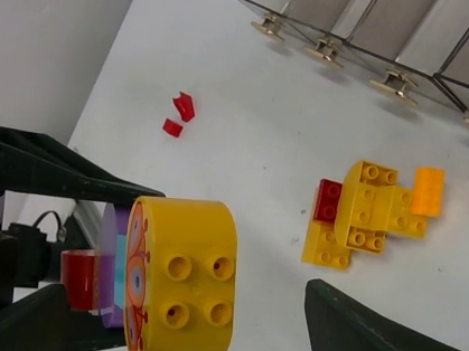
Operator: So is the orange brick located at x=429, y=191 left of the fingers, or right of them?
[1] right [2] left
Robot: 1
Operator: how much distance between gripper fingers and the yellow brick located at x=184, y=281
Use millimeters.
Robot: 4mm
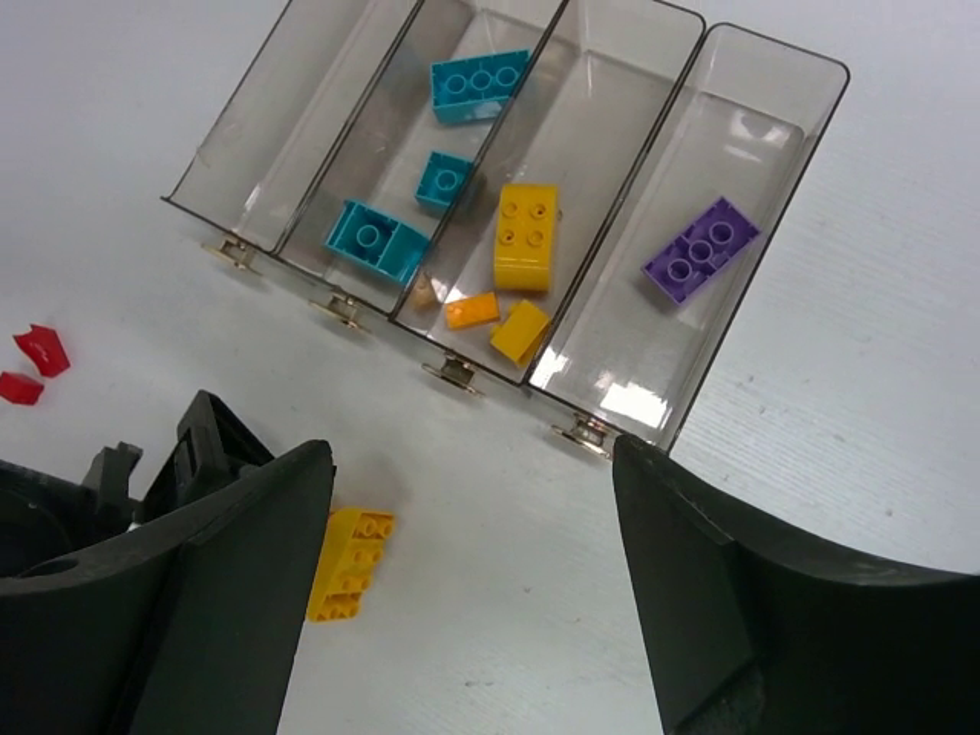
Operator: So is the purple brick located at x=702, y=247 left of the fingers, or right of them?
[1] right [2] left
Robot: 1
